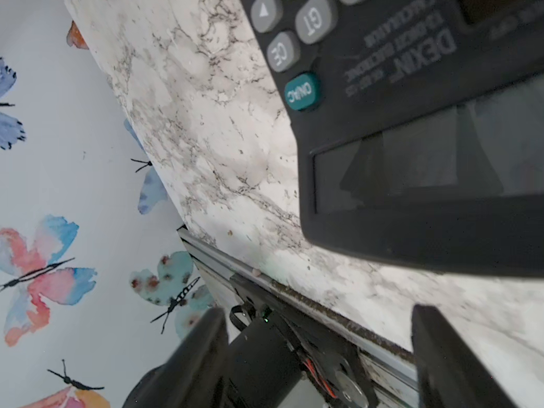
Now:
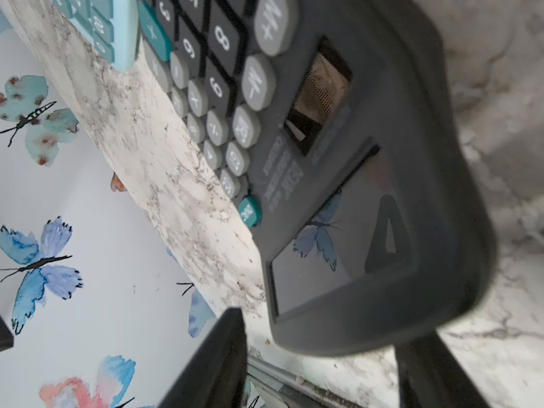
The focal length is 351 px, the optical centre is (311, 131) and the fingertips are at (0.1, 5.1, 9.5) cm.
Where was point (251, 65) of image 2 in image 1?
out of view
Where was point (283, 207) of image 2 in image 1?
[379, 91]
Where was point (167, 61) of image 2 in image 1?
out of view
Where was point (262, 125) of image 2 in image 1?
out of view
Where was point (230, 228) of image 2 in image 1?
[226, 113]
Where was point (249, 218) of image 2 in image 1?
[302, 99]
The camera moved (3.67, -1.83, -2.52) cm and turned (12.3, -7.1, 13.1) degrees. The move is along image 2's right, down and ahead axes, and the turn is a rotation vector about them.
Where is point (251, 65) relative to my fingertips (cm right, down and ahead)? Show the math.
Match in image 1: out of view, so can't triangulate
Depth by eye ≈ 9.0 cm
Right of the camera = (x − centre x) × depth / focal length = (251 − 311) × 9.0 / 351 = -1.5 cm
Down from the camera = (y − centre y) × depth / focal length = (65 − 131) × 9.0 / 351 = -1.7 cm
From the fingertips = (right, down, depth) − fingertips = (-1.5, -1.7, 9.0) − (0.1, 5.1, 9.5) = (-1.6, -6.8, -0.5) cm
Between the fingers? no
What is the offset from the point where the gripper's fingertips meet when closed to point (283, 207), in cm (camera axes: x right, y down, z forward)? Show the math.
Match in image 1: (379, 91)
Lens distortion: small
Without the rotation = (379, 91) rotated by (-12.3, 7.1, -13.1) degrees = (422, 146)
Disparity in x = 422 − 283 = 139 px
Pixels from centre = 422 − 311 = 111 px
Depth = (focal length × move right − pixels from centre × move ahead) / disparity = (351 × 3.67 − 111 × (-2.52)) / 139 = (1288.17 − (-279.72)) / 139 = 1567.89 / 139 = 11.3 cm
Right of the camera = (x − centre x) × depth / focal length = (283 − 311) × 11.3 / 351 = -0.9 cm
Down from the camera = (y − centre y) × depth / focal length = (207 − 131) × 11.3 / 351 = 2.4 cm
From the fingertips = (right, down, depth) − fingertips = (-0.9, 2.4, 11.3) − (0.1, 5.1, 9.5) = (-1.0, -2.7, 1.8) cm
Between the fingers? no
